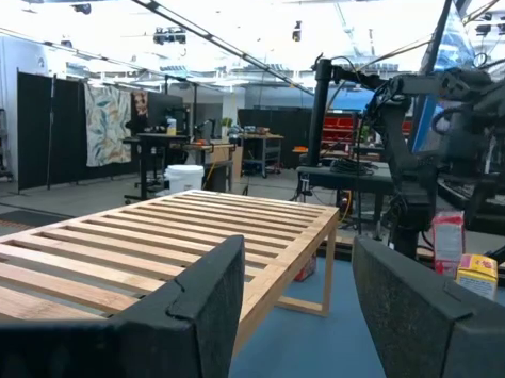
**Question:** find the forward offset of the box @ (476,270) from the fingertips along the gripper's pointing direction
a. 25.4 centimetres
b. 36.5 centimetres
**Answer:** a

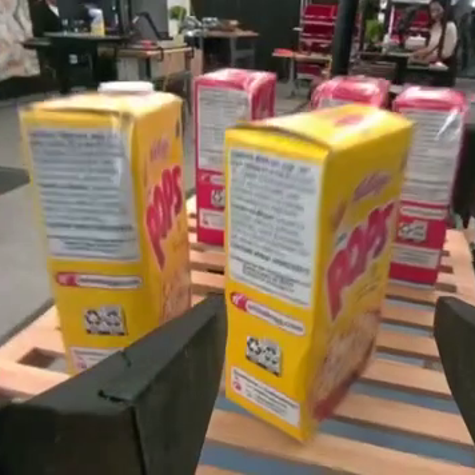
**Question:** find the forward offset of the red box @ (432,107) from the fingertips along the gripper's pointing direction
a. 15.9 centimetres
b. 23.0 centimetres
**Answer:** a

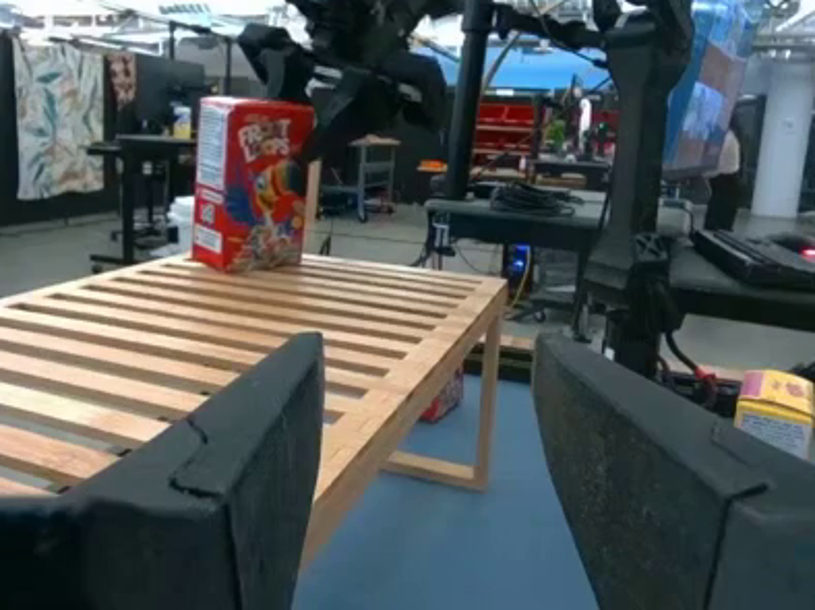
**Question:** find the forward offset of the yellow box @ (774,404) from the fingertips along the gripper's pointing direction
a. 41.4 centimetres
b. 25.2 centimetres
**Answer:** b

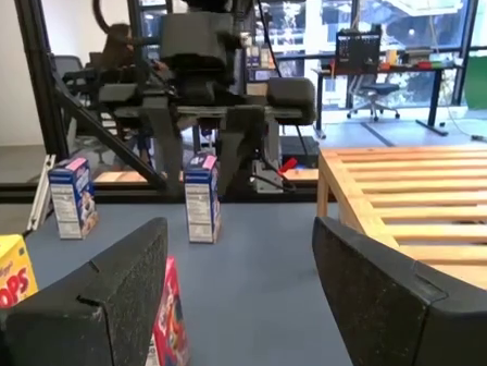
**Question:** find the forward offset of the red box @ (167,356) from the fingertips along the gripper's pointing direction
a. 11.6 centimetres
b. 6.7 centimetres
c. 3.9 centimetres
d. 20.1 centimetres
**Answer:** a

